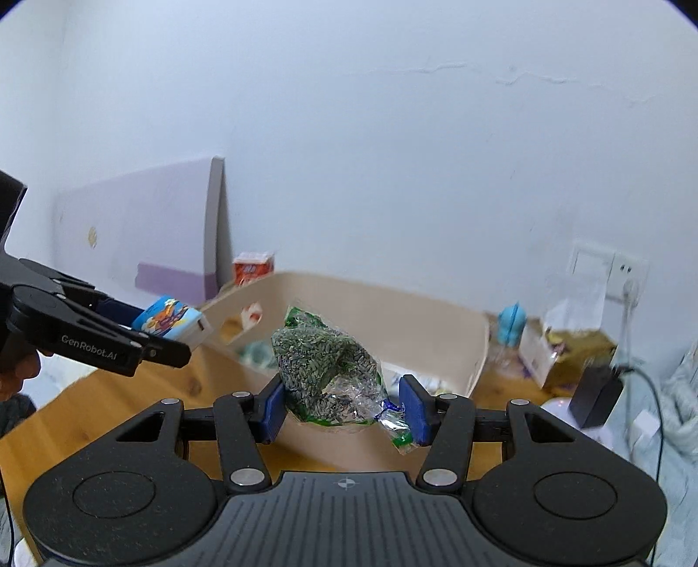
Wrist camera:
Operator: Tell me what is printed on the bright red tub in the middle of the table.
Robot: The tub on the table is beige, not bright red, and no print is visible on it.
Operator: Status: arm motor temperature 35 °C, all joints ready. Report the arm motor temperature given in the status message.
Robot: 35 °C
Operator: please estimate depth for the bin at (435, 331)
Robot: 0.390 metres, roughly.
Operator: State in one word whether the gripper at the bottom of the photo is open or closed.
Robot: Open
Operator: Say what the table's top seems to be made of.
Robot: It seems to be made of wood or a wood-look material.
